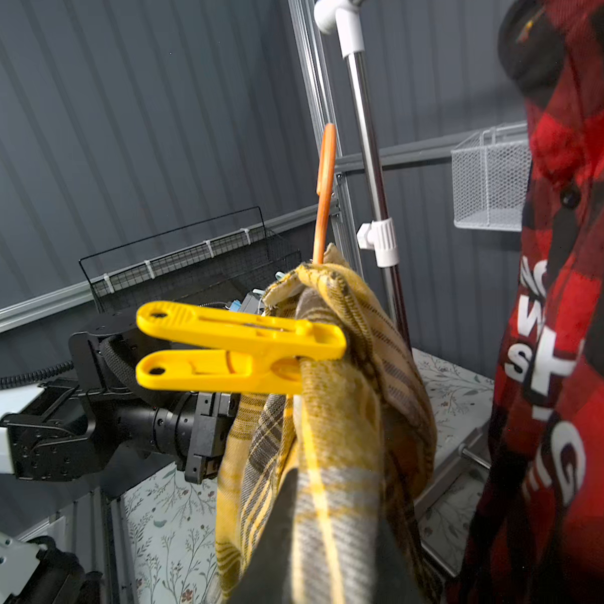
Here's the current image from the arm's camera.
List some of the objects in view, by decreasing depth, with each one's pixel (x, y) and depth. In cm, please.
- metal garment rack: [308, 67], 80.5 cm
- black wire basket: [217, 261], 76.0 cm
- white wire basket: [491, 168], 45.4 cm
- yellow plastic clothespin: [249, 353], 8.4 cm

